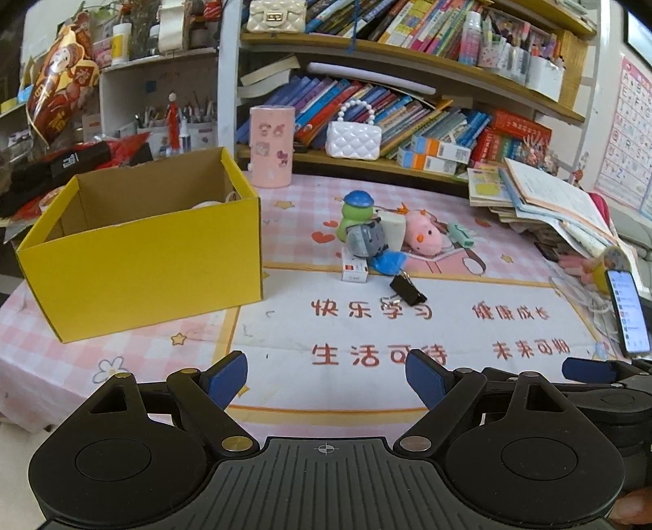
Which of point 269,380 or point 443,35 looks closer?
point 269,380

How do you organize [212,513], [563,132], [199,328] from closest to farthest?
1. [212,513]
2. [199,328]
3. [563,132]

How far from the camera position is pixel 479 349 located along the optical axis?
29.7 centimetres

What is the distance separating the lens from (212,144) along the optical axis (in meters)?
0.76

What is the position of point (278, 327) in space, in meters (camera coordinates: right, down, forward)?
(-0.049, 0.045, 0.297)

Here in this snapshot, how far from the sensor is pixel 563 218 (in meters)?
0.45

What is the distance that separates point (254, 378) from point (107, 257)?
166 mm

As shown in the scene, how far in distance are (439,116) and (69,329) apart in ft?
2.74

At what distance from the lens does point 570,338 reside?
12.56 inches

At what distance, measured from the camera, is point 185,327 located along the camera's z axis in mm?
279

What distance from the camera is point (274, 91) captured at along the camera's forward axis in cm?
63.0

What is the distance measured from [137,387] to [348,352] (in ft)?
0.72

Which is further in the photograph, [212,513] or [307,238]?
[307,238]

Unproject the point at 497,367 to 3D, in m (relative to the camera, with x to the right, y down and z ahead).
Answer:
(0.178, 0.091, 0.278)

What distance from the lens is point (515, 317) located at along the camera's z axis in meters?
0.34

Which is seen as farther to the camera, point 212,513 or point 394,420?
point 394,420

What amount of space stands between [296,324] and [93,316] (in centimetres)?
21.1

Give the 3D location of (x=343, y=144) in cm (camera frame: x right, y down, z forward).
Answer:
(3.3, -31.2, 64.3)

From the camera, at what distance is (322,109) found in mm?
652

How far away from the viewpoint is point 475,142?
68.5 cm

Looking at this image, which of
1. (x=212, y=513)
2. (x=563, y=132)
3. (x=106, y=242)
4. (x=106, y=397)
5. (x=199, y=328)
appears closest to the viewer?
(x=212, y=513)

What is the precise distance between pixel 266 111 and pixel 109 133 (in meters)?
0.56

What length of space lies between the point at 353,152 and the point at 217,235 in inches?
19.85
